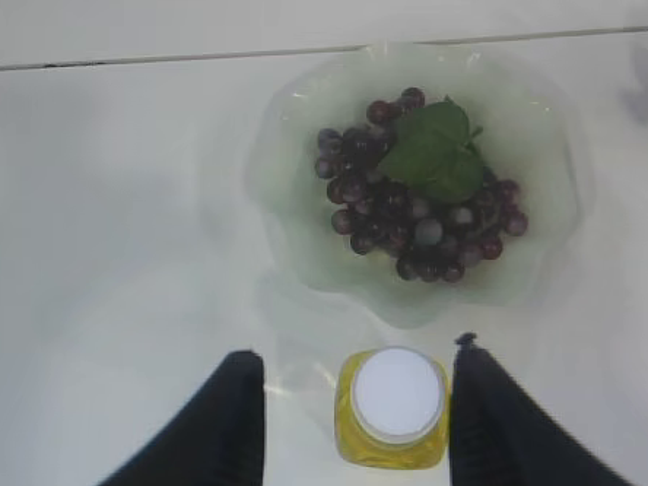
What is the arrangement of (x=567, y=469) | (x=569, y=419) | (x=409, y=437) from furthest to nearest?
(x=569, y=419) → (x=409, y=437) → (x=567, y=469)

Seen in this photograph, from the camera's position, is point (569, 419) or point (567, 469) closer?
point (567, 469)

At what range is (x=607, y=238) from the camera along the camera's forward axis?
0.54m

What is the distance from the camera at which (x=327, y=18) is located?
621 millimetres

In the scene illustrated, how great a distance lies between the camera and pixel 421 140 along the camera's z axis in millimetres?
491

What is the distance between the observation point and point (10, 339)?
54.1 cm

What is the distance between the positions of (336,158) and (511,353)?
188 mm

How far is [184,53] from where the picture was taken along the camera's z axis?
0.62 meters

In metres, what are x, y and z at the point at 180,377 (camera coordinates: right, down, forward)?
(-0.103, 0.096, 0.524)

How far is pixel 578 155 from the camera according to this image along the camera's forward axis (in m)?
0.56

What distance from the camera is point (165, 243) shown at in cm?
55.9

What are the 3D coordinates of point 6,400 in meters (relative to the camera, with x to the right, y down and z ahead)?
(-0.225, 0.111, 0.526)

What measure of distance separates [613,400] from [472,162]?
0.19 meters

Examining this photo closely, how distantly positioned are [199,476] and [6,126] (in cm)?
58.8

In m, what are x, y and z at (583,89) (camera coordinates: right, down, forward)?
(0.213, -0.126, 0.583)

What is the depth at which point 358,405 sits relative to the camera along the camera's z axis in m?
0.31

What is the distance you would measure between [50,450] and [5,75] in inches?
12.44

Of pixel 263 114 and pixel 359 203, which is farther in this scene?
pixel 263 114

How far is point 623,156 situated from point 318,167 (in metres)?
0.24

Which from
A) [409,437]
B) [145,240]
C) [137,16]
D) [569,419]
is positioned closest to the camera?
[409,437]

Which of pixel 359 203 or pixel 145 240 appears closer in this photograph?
pixel 359 203

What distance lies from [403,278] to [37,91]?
348 mm

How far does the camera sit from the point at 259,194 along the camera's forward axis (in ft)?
1.86
